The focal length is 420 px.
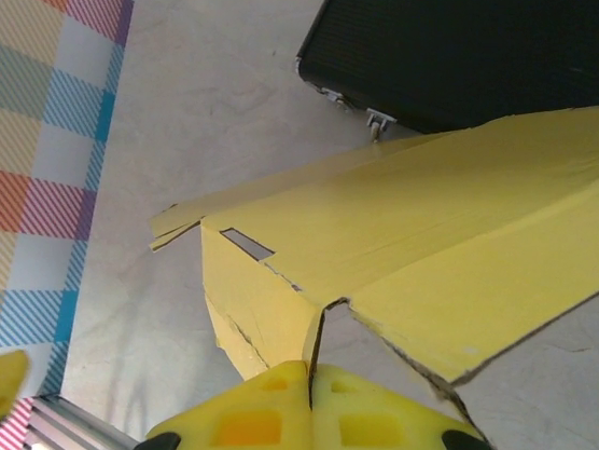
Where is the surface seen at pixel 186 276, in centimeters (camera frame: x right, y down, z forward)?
(-14.4, 6.6, 54.3)

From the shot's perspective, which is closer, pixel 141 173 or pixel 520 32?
pixel 520 32

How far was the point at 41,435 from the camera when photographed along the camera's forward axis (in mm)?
658

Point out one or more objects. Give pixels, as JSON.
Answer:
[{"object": "paper box", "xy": [427, 226]}]

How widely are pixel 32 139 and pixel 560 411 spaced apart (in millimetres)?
736

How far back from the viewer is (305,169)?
0.468m

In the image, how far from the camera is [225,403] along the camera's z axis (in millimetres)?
73

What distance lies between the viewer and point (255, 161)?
1.672ft

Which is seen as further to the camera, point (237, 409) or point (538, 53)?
point (538, 53)

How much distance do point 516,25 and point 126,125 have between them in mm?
550

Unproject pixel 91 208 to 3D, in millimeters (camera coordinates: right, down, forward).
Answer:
(-359, -28, 728)

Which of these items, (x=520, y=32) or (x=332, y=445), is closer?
(x=332, y=445)

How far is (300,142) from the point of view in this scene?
18.87 inches

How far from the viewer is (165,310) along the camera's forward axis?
0.554 meters

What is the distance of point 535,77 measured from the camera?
299 millimetres

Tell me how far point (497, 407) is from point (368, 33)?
0.335 metres

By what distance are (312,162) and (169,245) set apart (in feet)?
0.770

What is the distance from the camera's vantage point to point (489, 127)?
29.7cm
